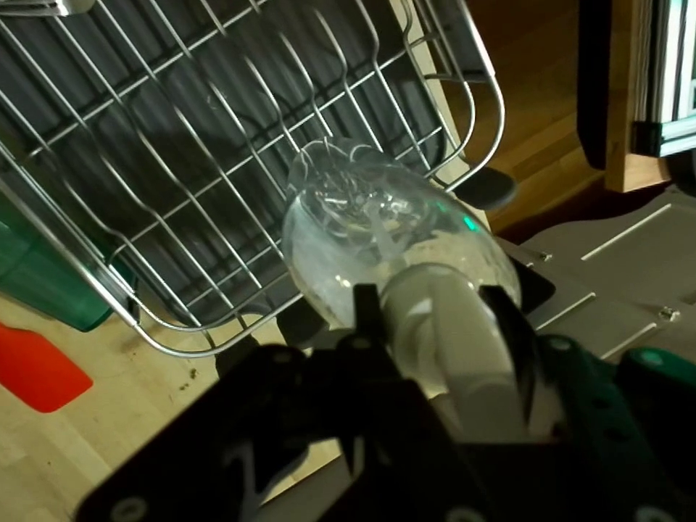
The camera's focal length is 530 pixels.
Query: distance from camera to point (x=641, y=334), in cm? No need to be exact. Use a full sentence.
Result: Point (x=641, y=334) has a depth from the camera of 109 centimeters.
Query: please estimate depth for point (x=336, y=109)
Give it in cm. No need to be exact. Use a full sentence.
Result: The distance from the camera to point (x=336, y=109) is 44 centimeters.
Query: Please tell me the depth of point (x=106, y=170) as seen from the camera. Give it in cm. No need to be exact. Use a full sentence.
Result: From where the picture was taken, point (x=106, y=170) is about 40 centimeters away.
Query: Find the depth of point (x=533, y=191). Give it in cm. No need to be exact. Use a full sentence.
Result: The distance between the lens and point (x=533, y=191) is 162 centimeters.
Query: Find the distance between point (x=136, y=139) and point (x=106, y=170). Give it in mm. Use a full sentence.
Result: Point (x=106, y=170) lies at a distance from point (x=136, y=139) of about 32 millimeters.
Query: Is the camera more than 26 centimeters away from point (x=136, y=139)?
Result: yes
